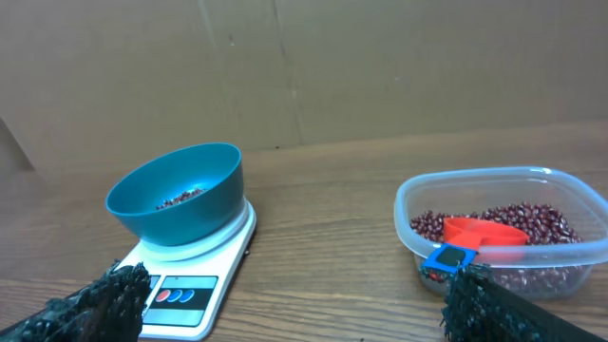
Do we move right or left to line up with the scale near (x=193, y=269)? left
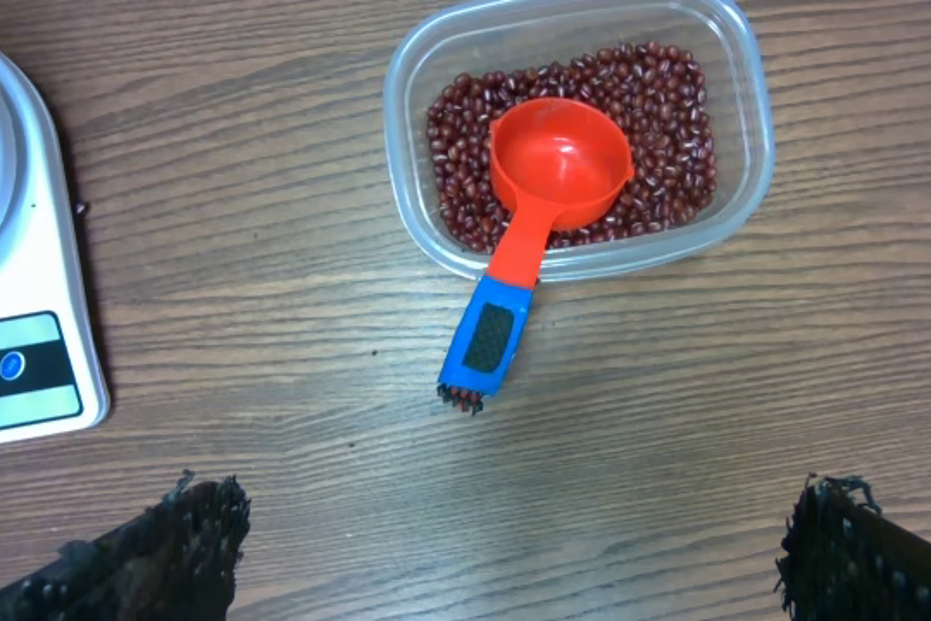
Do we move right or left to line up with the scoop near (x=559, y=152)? right
